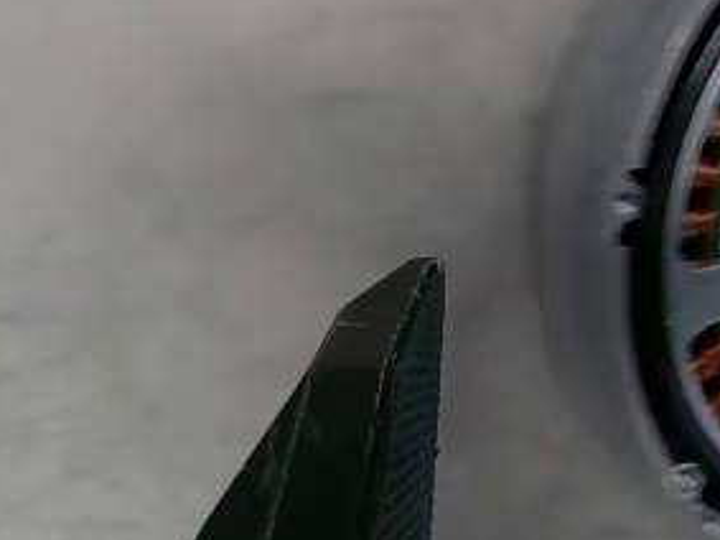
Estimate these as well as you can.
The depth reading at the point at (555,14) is 126 mm.
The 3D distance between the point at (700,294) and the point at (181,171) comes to 61 mm.
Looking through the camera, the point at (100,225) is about 122 mm away.
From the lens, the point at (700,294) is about 110 mm away.
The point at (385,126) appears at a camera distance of 125 mm.
